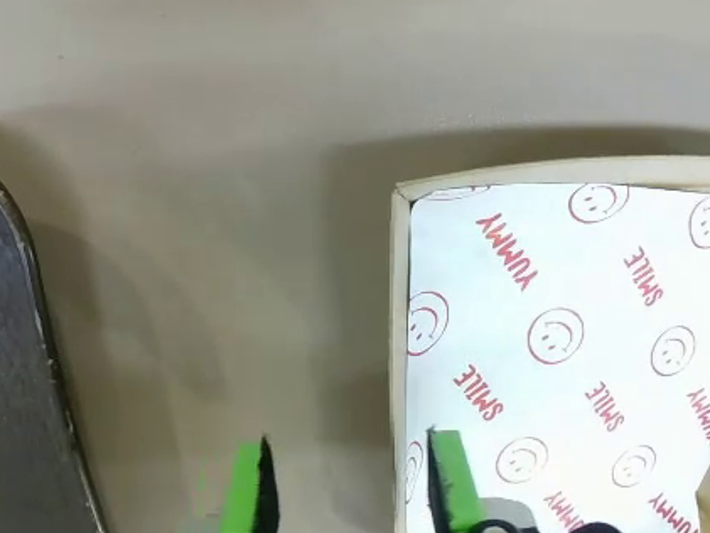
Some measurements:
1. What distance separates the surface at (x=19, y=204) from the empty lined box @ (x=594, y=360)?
0.173 m
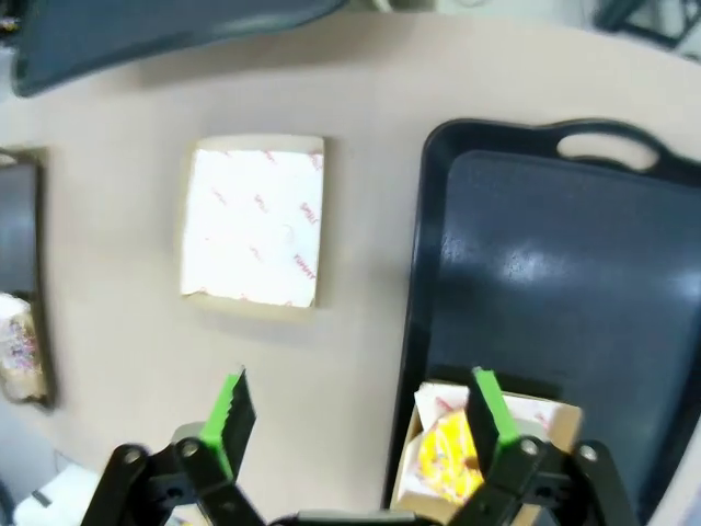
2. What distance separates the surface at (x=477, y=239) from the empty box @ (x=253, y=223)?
0.187 m
